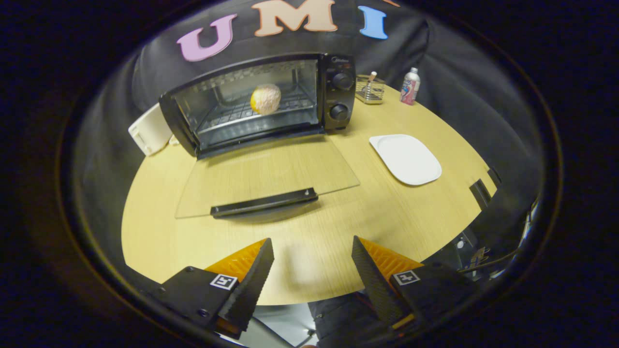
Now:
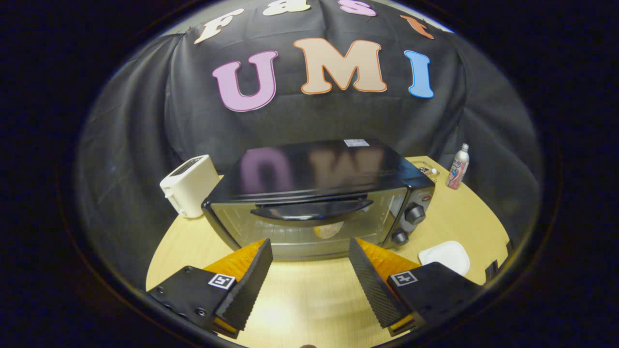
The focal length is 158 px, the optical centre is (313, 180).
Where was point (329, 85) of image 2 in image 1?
[280, 28]
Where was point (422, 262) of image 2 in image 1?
[375, 148]
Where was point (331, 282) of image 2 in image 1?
[274, 164]
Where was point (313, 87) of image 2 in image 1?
[265, 31]
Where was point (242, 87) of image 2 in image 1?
[202, 43]
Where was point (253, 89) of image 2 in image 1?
[212, 42]
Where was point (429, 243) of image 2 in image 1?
[379, 132]
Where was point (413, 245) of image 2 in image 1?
[362, 133]
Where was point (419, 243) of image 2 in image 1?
[368, 132]
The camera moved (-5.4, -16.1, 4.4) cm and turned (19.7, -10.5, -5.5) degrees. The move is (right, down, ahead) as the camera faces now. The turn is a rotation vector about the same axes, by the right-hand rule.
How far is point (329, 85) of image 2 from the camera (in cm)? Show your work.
In image 1: (280, 28)
Lens distortion: too large to triangulate
Depth ≈ 50.0 cm
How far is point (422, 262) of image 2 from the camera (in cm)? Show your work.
In image 1: (375, 148)
Lens distortion: too large to triangulate
Depth ≈ 23.1 cm
